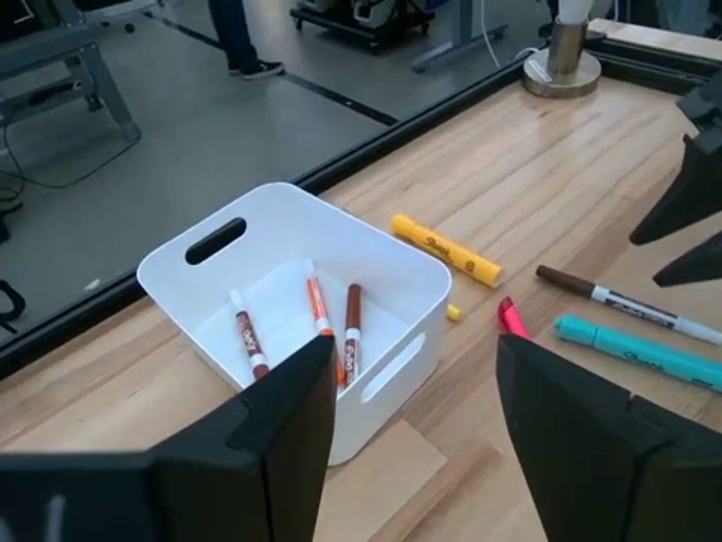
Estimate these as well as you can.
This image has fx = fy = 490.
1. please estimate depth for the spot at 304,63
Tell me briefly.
I'd say 303.2 centimetres.
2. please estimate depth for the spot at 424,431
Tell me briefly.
I'd say 31.9 centimetres.
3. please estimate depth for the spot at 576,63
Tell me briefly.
I'd say 61.0 centimetres.
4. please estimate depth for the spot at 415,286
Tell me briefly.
I'd say 33.7 centimetres.
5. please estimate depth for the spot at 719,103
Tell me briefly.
I'd say 26.1 centimetres.
